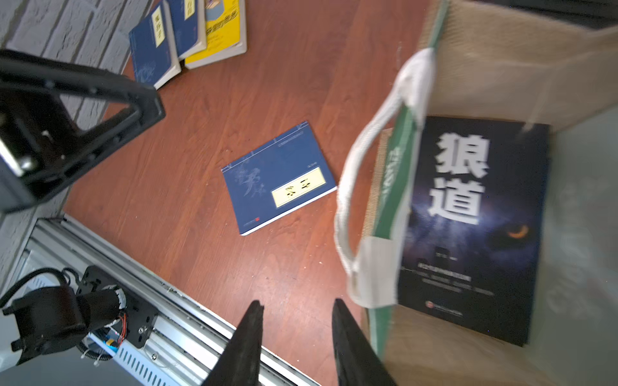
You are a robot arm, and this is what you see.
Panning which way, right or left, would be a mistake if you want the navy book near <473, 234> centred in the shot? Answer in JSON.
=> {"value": "left"}
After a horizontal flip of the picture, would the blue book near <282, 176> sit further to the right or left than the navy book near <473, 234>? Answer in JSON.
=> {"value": "right"}
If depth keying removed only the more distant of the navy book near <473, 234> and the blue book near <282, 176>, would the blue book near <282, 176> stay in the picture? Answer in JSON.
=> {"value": "no"}
